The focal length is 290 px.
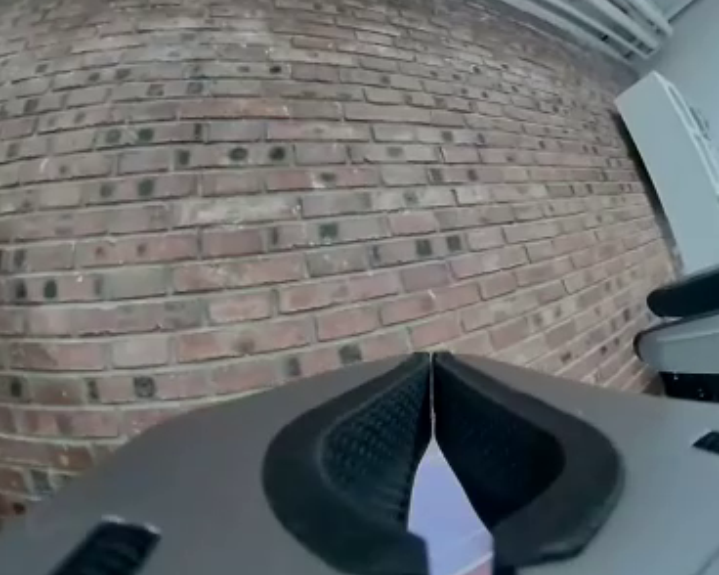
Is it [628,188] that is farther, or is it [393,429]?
[628,188]

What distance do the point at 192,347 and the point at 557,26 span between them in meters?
2.200

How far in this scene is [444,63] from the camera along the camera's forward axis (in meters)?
0.726

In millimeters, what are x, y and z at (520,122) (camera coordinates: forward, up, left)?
(770, 535, -525)

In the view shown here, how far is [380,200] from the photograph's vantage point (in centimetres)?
61.7

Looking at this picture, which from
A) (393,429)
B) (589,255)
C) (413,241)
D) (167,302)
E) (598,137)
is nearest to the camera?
(393,429)

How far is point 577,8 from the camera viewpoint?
0.862m

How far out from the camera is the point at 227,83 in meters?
0.564

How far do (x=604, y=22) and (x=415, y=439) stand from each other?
2.336 m

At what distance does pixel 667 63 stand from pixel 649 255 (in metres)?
1.886

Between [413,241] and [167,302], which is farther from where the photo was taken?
[413,241]

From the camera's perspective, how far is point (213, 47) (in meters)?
0.564

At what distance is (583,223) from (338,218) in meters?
0.789

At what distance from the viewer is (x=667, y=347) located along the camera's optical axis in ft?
0.392

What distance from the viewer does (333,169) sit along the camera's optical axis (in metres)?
0.601

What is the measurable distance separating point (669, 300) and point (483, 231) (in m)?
0.541

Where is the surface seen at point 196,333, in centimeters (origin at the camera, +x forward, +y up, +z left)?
(51.4, -8.7, 28.0)

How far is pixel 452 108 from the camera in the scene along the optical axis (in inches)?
27.74

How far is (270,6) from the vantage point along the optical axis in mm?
610

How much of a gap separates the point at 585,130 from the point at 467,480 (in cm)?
137.6

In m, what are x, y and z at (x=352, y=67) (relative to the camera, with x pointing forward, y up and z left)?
(0.644, 0.567, 0.045)

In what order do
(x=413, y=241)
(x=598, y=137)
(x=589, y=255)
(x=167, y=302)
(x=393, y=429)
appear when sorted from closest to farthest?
(x=393, y=429) < (x=167, y=302) < (x=413, y=241) < (x=589, y=255) < (x=598, y=137)

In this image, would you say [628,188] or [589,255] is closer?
[589,255]
